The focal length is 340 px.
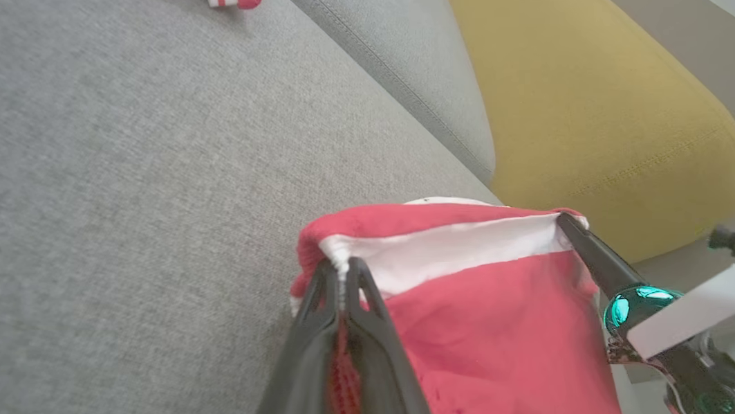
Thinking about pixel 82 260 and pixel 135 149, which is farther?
pixel 135 149

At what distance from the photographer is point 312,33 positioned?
0.869ft

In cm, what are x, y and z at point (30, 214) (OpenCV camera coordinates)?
(-9.0, 0.2, 8.1)

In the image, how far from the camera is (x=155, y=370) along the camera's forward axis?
0.085 m

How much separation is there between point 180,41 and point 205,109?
0.038 metres

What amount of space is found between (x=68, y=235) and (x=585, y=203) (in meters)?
0.710

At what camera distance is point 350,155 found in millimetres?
206

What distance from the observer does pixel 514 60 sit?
894mm

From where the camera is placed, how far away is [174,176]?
0.116 m

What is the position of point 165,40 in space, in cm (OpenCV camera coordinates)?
(-8.7, -7.2, 14.4)

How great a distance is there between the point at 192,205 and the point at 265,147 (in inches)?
1.99

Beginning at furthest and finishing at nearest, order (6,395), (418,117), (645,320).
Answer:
1. (418,117)
2. (645,320)
3. (6,395)

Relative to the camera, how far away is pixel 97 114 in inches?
4.20

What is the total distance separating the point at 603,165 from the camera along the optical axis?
0.600 meters

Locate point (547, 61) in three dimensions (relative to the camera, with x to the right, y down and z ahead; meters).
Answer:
(0.406, -0.329, 0.819)

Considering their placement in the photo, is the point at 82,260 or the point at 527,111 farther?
the point at 527,111

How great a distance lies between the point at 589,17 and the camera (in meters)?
0.817

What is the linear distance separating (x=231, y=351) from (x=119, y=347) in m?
0.032

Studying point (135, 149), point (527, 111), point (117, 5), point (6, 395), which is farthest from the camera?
point (527, 111)

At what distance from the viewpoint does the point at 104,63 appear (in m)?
0.117

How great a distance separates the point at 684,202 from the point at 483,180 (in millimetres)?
329

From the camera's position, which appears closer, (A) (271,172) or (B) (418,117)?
(A) (271,172)
